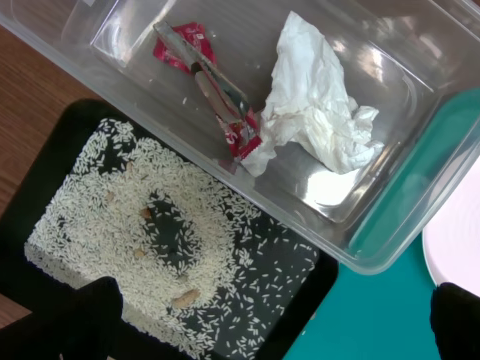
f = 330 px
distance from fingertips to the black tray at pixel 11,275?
roughly 322 mm
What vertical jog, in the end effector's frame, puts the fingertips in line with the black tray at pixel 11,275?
137 mm down
